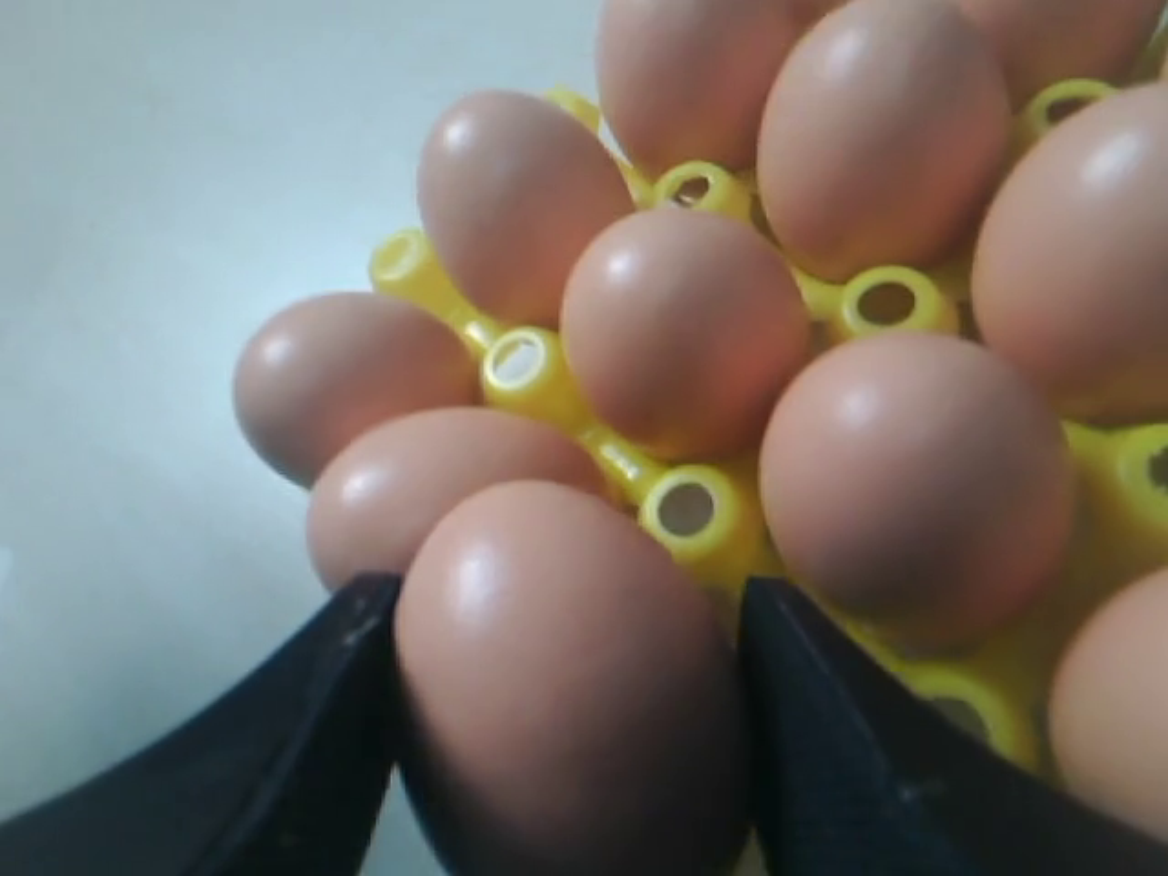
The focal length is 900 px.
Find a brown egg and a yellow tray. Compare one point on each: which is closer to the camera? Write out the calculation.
Brown egg: at (568, 685), depth ~ 9.0 cm
Yellow tray: at (688, 510), depth ~ 14.9 cm
Compare the depths: 9.0 < 14.9
Closer to the camera: brown egg
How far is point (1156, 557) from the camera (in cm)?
12.4
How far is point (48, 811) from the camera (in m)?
0.066
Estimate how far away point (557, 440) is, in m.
0.152
